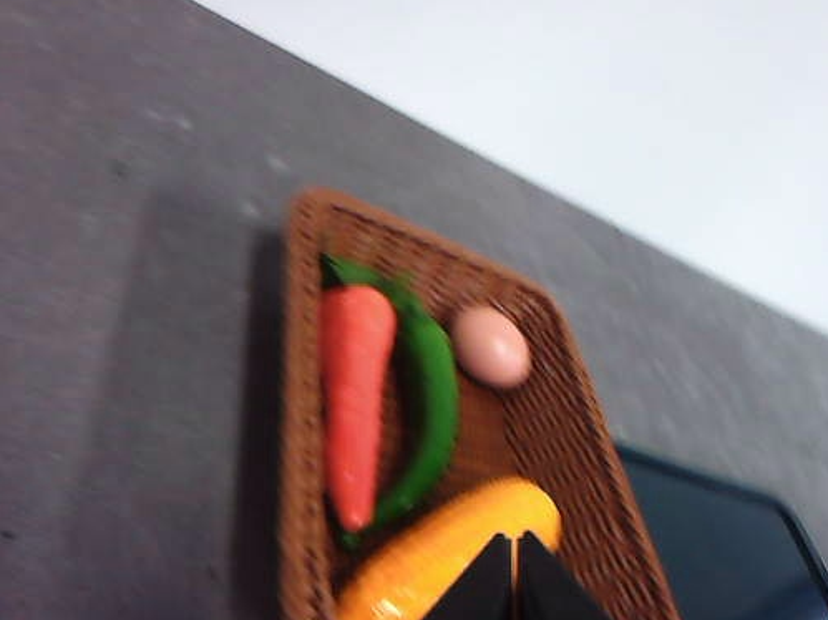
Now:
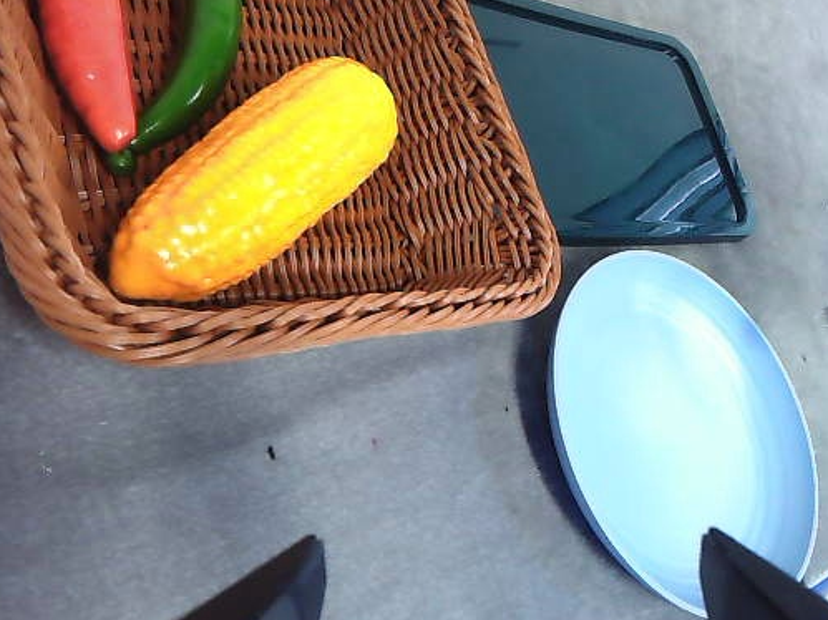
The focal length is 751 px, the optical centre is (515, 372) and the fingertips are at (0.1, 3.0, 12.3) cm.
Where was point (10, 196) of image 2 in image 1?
[297, 548]
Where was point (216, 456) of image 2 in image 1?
out of view
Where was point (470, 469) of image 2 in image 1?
out of view
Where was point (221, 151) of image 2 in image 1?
[430, 535]
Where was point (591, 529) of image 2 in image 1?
out of view
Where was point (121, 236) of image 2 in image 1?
[347, 592]
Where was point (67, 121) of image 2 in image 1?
[324, 506]
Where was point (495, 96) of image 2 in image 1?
[638, 522]
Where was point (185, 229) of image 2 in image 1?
[396, 591]
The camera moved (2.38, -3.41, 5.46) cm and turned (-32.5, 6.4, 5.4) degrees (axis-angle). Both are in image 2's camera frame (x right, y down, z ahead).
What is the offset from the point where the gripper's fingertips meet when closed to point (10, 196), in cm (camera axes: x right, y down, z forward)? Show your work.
In image 1: (297, 548)
Lens distortion: small
Without the rotation = (297, 548) rotated by (32.5, -6.4, -5.4) degrees = (192, 134)
Parallax in x = 192 - 10 = 182 px
Pixels from centre = 192 - 515 = -323 px
Depth = (focal length * move right - pixels from centre * move ahead) / parallax = (751 * 2.38 - (-323) * 5.46) / 182 = (1787.38 - (-1763.58)) / 182 = 3550.96 / 182 = 19.5 cm
Right of the camera = (x - centre x) * depth / focal length = (10 - 515) * 19.5 / 751 = -13.1 cm
Down from the camera = (y - centre y) * depth / focal length = (196 - 372) * 19.5 / 751 = -4.6 cm
Offset = (right, down, depth) - fingertips = (-13.1, -4.6, 19.5) - (0.1, 3.0, 12.3) = (-13.2, -7.6, 7.2) cm
Between the fingers? no
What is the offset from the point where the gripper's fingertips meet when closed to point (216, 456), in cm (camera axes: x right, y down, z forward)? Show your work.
In image 1: out of view, so can't triangulate
Depth ≈ 26.9 cm
Right of the camera = (x - centre x) * depth / focal length = (216 - 515) * 26.9 / 751 = -10.7 cm
Down from the camera = (y - centre y) * depth / focal length = (456 - 372) * 26.9 / 751 = 3.0 cm
Offset = (right, down, depth) - fingertips = (-10.7, 3.0, 26.9) - (0.1, 3.0, 12.3) = (-10.8, 0.0, 14.6) cm
Between the fingers? no
